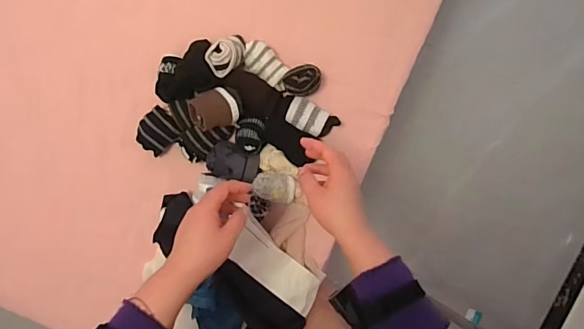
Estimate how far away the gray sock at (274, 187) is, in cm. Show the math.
Endpoints: (251, 183), (296, 191)
Physical size ≈ 7.7 cm
Apparent size = √((296 - 251)² + (191 - 183)²) = 46 px
Focal length ≈ 430 px
Depth = focal length × physical size / apparent size = 430 × 7.7 / 46 = 72.0 cm
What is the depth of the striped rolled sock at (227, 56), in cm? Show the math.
Endpoints: (209, 66), (244, 41)
Physical size ≈ 7.3 cm
Apparent size = √((244 - 209)² + (66 - 41)²) = 43 px
Depth = focal length × physical size / apparent size = 430 × 7.3 / 43 = 73.0 cm
